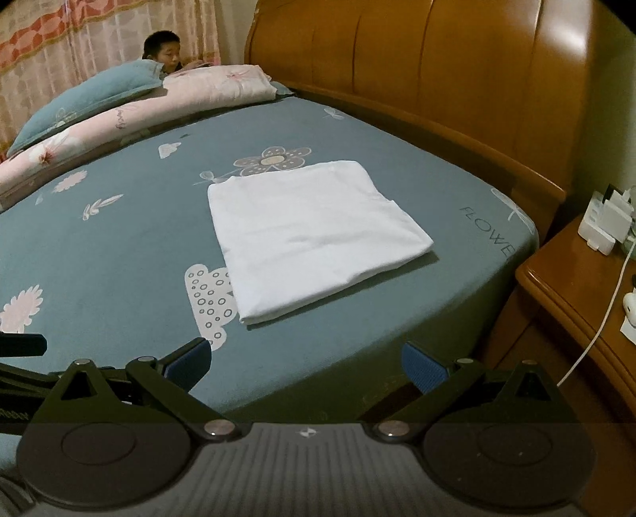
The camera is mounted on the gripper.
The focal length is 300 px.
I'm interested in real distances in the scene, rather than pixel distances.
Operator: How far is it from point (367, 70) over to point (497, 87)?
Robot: Approx. 15.4 in
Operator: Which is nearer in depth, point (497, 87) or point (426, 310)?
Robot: Point (426, 310)
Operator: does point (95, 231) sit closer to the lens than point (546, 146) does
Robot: No
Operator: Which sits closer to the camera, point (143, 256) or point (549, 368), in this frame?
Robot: Point (549, 368)
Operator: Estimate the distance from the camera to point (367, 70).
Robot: Approx. 25.3 in
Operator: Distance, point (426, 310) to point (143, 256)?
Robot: Approx. 15.2 in
